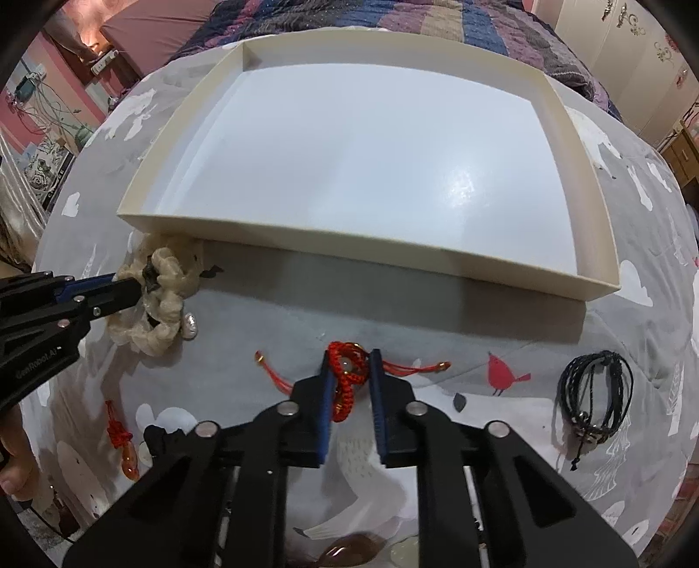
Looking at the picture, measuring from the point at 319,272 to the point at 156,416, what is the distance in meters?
0.143

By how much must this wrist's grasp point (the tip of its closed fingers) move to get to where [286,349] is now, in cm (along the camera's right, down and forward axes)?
(-3.4, -0.4, 0.4)

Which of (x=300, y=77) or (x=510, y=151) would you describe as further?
(x=300, y=77)

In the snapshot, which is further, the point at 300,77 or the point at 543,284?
the point at 300,77

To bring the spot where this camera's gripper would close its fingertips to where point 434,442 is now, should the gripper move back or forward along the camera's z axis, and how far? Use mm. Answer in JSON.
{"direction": "back", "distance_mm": 71}

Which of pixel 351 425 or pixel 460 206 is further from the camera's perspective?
pixel 460 206

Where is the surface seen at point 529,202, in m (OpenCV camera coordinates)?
(0.123, -0.058, 0.148)

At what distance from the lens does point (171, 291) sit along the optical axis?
0.426 ft

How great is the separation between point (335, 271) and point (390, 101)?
0.497 feet

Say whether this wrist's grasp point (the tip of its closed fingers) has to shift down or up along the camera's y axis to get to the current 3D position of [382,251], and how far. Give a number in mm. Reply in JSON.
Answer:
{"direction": "up", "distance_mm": 53}

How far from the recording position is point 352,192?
15.6cm

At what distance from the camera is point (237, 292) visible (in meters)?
0.143

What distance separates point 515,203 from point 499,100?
0.126 meters

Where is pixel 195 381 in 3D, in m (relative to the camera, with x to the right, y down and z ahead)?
(-0.090, 0.055, 0.131)

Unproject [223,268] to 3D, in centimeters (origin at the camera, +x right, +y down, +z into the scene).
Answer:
(-7.5, -1.1, 14.8)

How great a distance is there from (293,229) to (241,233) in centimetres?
3.7

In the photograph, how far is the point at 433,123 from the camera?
0.169 meters

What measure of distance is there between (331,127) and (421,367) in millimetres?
170

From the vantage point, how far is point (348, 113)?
6.93 inches

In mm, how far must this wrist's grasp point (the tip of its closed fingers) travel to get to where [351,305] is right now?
28

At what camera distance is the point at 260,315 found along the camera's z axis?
139 millimetres

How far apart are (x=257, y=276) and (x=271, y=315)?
0.078 ft

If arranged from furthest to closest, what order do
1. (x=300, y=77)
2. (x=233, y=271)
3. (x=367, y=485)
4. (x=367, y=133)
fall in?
1. (x=300, y=77)
2. (x=367, y=133)
3. (x=233, y=271)
4. (x=367, y=485)

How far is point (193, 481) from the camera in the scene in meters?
0.040

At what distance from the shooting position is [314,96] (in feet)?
0.608

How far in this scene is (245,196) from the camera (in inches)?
6.34

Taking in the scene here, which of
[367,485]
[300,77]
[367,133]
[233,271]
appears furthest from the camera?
[300,77]
